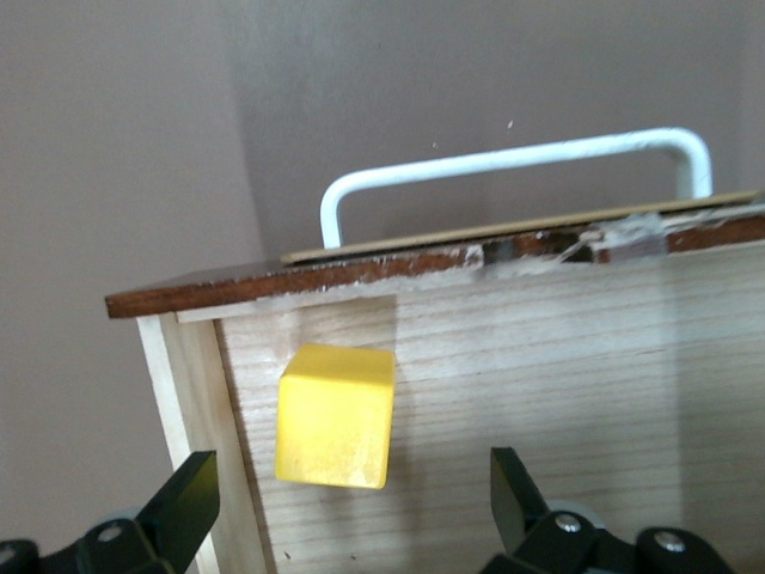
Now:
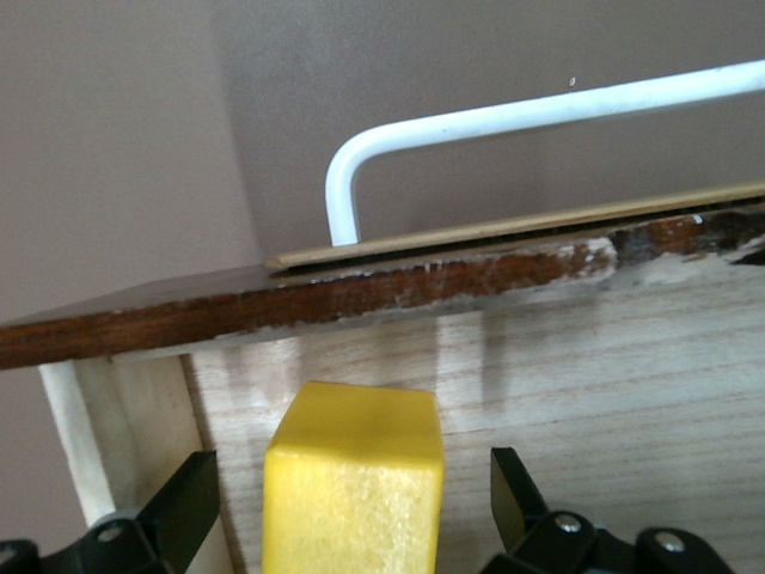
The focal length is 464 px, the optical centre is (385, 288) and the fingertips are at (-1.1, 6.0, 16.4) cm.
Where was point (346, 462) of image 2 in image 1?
[332, 385]
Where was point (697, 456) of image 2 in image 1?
[577, 398]
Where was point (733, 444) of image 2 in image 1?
[601, 389]
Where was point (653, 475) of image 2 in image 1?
[547, 412]
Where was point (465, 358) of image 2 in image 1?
[415, 327]
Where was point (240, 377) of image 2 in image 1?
[257, 340]
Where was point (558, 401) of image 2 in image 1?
[480, 358]
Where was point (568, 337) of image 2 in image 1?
[486, 314]
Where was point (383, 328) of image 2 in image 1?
[358, 305]
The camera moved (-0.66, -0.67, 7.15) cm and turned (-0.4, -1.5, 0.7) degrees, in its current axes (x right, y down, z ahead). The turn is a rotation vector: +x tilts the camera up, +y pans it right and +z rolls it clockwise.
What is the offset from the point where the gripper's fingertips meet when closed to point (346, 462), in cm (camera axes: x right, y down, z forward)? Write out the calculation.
Same point in image 1: (332, 385)
Lens distortion: small
Corrected for the turn = (332, 385) rotated by (0.4, 1.5, -0.7) degrees = (346, 382)
Shift in y = 382 - 462 = -80 px
Pixels from centre = 382 - 288 = 94 px
Depth = (focal length × move down - pixels from centre × move ahead) / shift = (464 × (-0.67) - 94 × 7.15) / (-80) = (-310.88 - 672.1) / (-80) = -982.98 / (-80) = 12.3 cm
Right of the camera = (x - centre x) × depth / focal length = (346 - 385) × 12.3 / 464 = -1.0 cm
Down from the camera = (y - centre y) × depth / focal length = (462 - 288) × 12.3 / 464 = 4.6 cm
From the fingertips = (right, down, depth) - fingertips = (-1.0, 4.6, 12.3) - (-1.1, 6.0, 16.4) = (0.1, -1.4, -4.1) cm
Between the fingers? no
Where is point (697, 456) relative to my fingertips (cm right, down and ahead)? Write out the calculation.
Same point in image 1: (577, 398)
Lens distortion: small
Corrected for the turn = (577, 398) rotated by (0.4, 1.5, -0.7) degrees = (592, 393)
Shift in x = 592 - 697 = -105 px
Pixels from centre = 592 - 385 = 207 px
Depth = (focal length × move right - pixels from centre × move ahead) / shift = (464 × (-0.66) - 207 × 7.15) / (-105) = (-306.24 - 1480.05) / (-105) = -1786.29 / (-105) = 17.0 cm
Right of the camera ≈ 11.6 cm
Down from the camera ≈ 6.2 cm
From the fingertips = (right, down, depth) - fingertips = (11.6, 6.2, 17.0) - (-1.1, 6.0, 16.4) = (12.7, 0.2, 0.6) cm
Between the fingers? no
